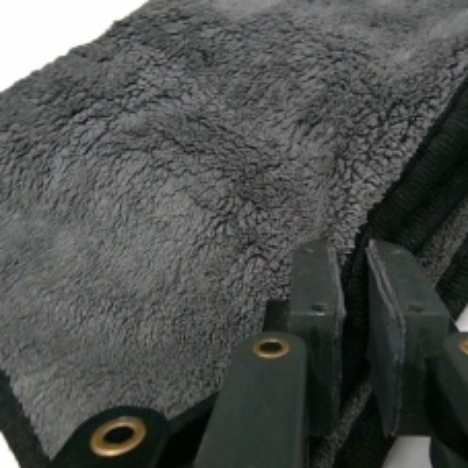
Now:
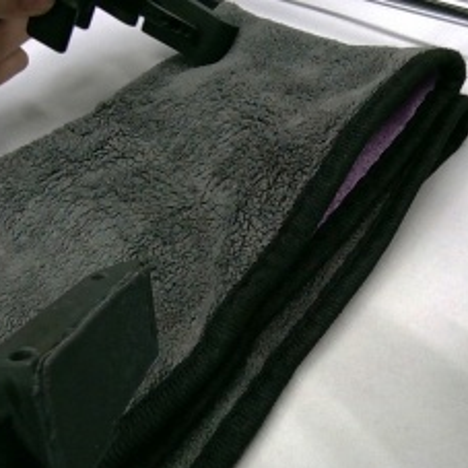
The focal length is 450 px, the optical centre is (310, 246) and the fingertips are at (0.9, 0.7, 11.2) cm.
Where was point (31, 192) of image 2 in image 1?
[53, 145]
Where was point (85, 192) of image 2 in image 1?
[131, 142]
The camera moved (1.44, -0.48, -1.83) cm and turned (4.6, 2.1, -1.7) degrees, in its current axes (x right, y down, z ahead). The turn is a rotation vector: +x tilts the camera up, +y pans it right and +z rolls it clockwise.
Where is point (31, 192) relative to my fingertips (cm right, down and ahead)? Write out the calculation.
Match in image 1: (53, 145)
Lens distortion: small
Corrected for the turn = (53, 145) rotated by (-4.6, -2.1, 1.7) degrees = (37, 173)
Parallax in y = 173 - 192 = -19 px
Pixels from centre = 173 - 246 = -73 px
Depth = (focal length · move down - pixels from centre · move ahead) / parallax = (450 · (-0.48) - (-73) · (-1.83)) / (-19) = (-216 - 133.59) / (-19) = -349.59 / (-19) = 18.4 cm
Right of the camera = (x - centre x) · depth / focal length = (31 - 310) · 18.4 / 450 = -11.4 cm
Down from the camera = (y - centre y) · depth / focal length = (192 - 246) · 18.4 / 450 = -2.2 cm
Offset = (right, down, depth) - fingertips = (-11.4, -2.2, 18.4) - (0.9, 0.7, 11.2) = (-12.3, -2.9, 7.2) cm
Between the fingers? no
